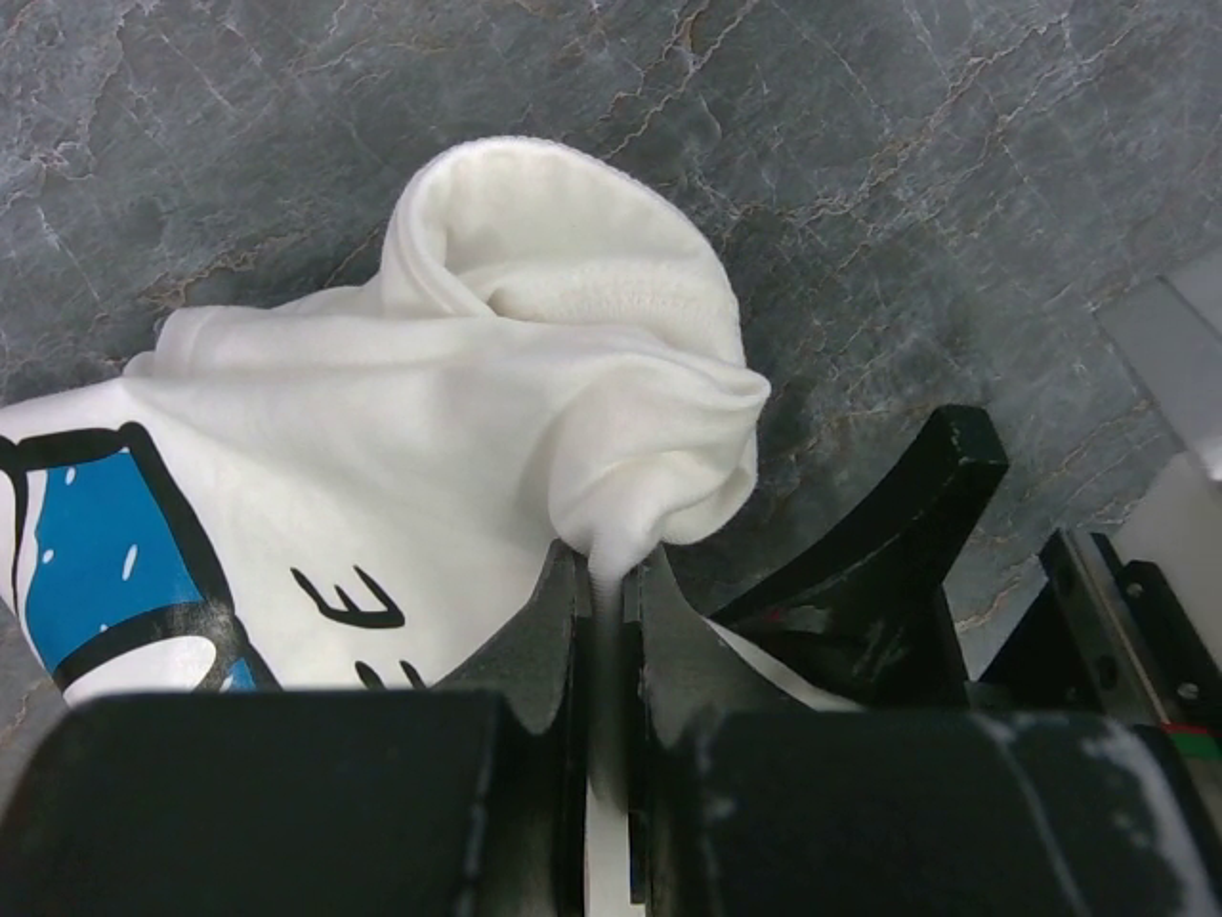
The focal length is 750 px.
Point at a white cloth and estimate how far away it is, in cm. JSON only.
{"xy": [388, 440], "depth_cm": 16.9}
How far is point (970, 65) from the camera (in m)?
0.224
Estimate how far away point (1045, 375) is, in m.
0.246
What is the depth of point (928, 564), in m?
0.168
